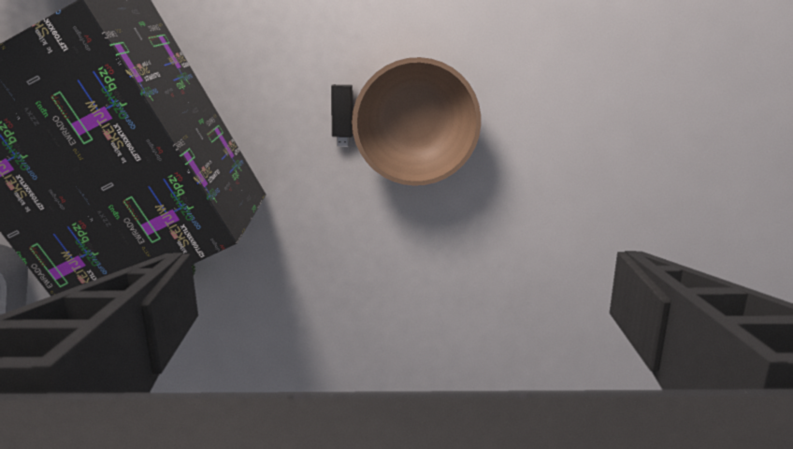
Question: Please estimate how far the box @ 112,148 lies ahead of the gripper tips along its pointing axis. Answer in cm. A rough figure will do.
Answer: 17 cm in the pointing direction.

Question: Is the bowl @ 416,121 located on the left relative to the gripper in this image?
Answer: No

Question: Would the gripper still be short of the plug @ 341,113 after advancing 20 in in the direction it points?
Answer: No

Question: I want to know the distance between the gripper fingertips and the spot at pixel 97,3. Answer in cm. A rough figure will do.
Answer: roughly 24 cm

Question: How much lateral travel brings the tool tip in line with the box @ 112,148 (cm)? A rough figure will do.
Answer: Roughly 15 cm to the left.

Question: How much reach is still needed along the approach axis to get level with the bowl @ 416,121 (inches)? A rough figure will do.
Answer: About 10 in, forward only.

